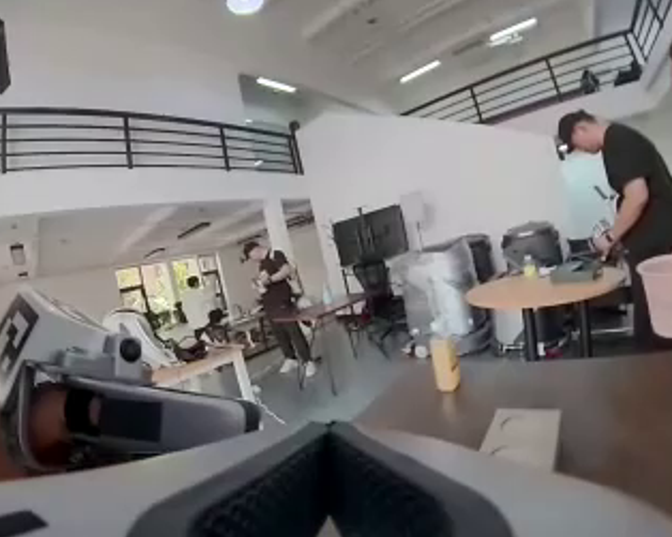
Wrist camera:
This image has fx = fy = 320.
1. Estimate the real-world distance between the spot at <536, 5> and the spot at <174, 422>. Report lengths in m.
7.00 metres.
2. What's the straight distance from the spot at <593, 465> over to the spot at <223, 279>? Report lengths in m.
5.97 metres.
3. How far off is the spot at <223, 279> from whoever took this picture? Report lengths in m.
5.81 metres.
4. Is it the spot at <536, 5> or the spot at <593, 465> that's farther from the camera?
The spot at <536, 5>.
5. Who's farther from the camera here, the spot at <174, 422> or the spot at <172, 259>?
The spot at <172, 259>.
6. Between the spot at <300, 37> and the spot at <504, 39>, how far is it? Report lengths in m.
3.69 metres.
